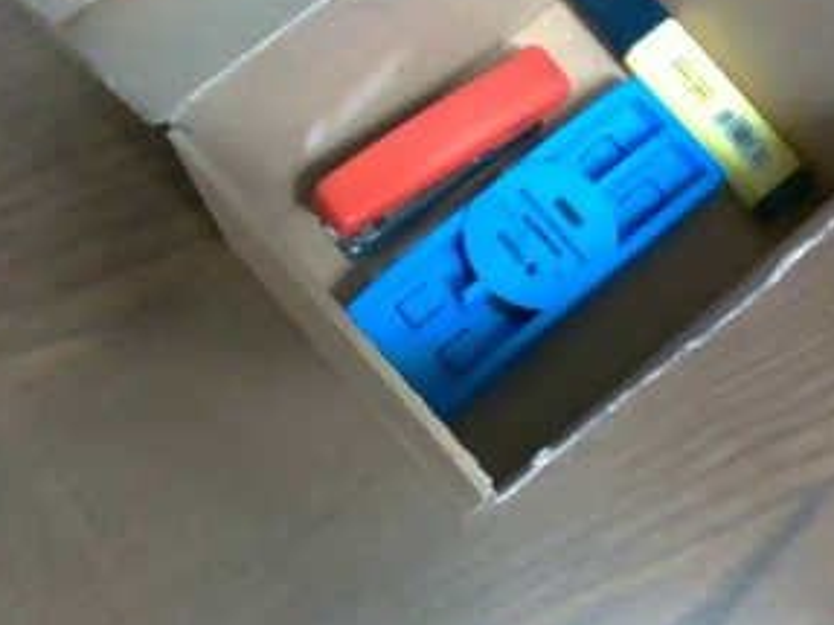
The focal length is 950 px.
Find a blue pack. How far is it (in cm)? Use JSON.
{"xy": [617, 175], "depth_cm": 34.0}
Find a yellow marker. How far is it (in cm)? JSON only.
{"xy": [623, 13], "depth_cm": 35.8}
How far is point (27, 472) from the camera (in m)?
0.34
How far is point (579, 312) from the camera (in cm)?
35.4
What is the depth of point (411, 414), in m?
0.25
